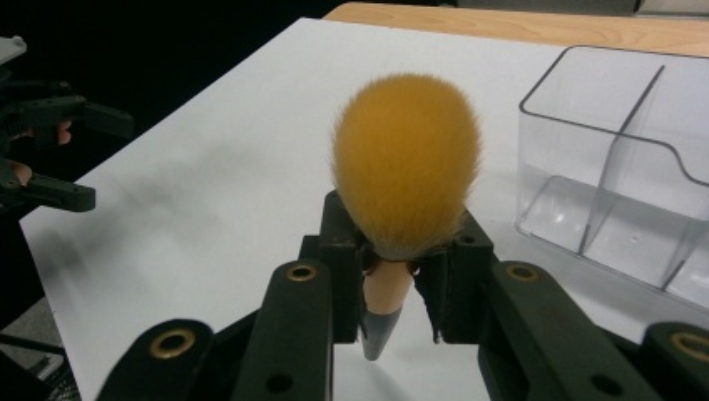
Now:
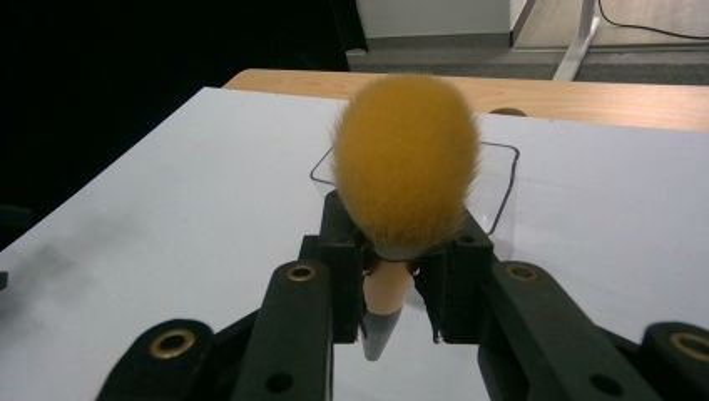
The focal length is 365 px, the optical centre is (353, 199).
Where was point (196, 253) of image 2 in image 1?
[300, 200]
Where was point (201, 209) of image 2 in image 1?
[304, 151]
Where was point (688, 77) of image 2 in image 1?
out of view
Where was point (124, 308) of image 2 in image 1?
[217, 252]
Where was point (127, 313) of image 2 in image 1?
[221, 259]
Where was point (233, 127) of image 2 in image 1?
[338, 62]
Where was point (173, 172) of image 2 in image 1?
[269, 107]
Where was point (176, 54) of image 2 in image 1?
out of view
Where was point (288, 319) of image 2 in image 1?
on the gripper
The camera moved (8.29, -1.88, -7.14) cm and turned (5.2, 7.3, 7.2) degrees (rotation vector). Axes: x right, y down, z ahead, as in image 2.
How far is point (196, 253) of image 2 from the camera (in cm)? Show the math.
Same point in image 1: (300, 200)
Lens distortion: small
With the camera's turn undone = (300, 200) rotated by (-5.2, -7.3, -7.2) degrees = (254, 244)
Disparity in x = 254 - 196 = 58 px
Pixels from centre = 254 - 353 = -99 px
Depth = (focal length · move right - pixels from centre · move ahead) / disparity = (365 · 8.29 - (-99) · (-7.14)) / 58 = (3025.85 - 706.86) / 58 = 2318.99 / 58 = 40.0 cm
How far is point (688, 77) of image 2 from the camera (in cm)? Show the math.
Same point in image 1: out of view, so can't triangulate
Estimated depth ≈ 126.3 cm
